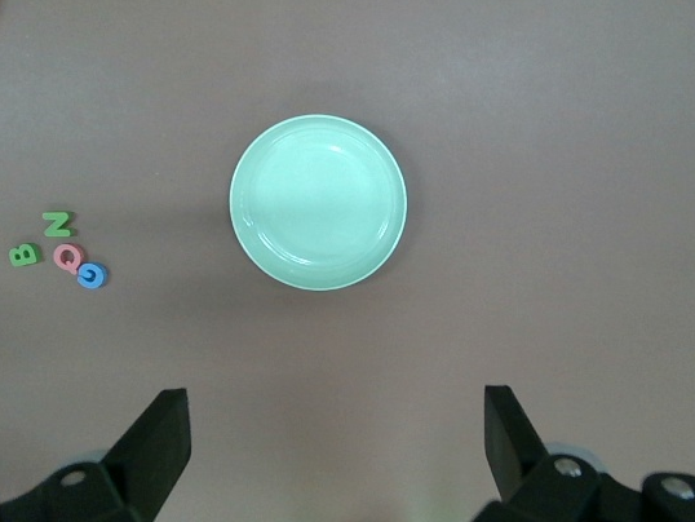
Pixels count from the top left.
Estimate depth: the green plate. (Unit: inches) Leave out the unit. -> 22.7
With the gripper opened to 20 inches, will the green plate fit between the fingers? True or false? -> true
